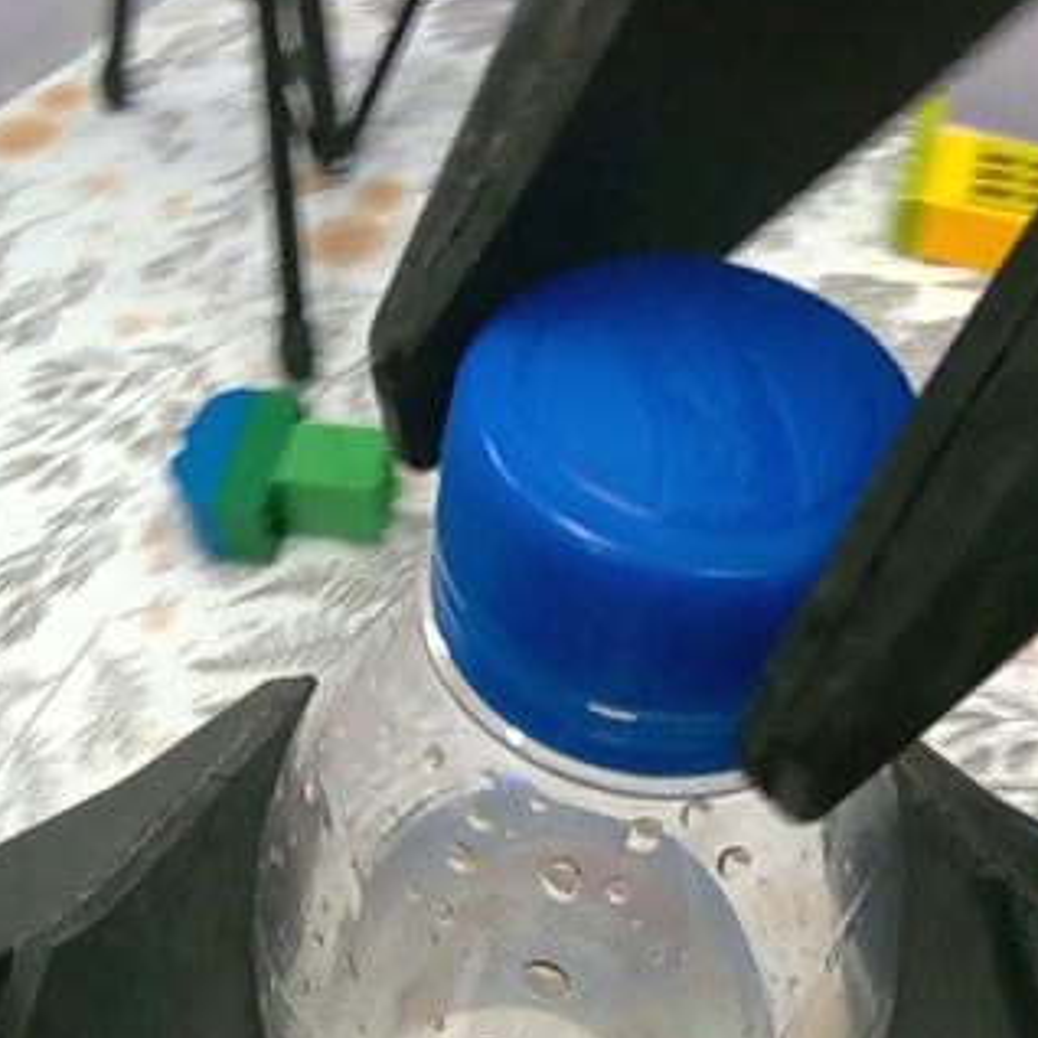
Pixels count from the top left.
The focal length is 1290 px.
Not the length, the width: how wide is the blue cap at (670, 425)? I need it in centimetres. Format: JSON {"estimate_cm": 2.3}
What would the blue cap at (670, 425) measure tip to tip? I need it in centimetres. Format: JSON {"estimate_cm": 3.3}
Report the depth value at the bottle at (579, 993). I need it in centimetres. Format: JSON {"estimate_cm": 9.6}
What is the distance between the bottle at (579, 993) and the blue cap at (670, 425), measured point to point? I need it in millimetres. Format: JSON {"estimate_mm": 46}
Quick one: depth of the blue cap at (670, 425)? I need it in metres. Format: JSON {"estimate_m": 0.075}
